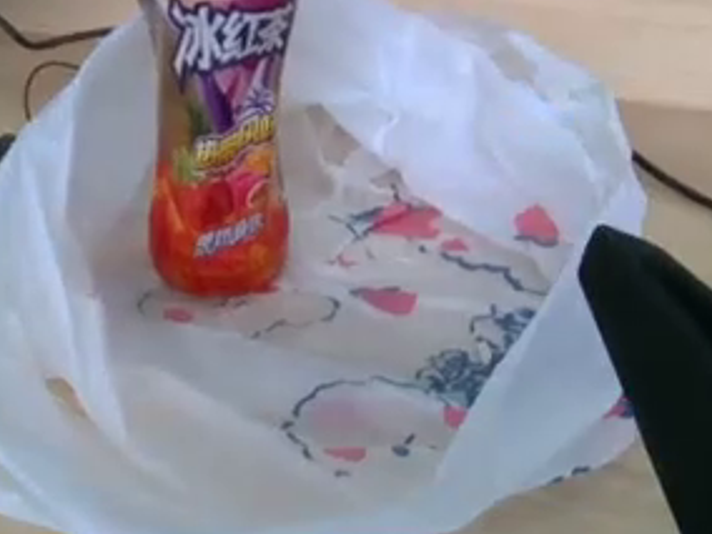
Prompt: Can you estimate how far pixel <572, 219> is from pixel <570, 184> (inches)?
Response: 0.7

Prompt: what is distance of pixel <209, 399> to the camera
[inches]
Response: 11.3

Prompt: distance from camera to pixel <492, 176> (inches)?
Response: 18.4

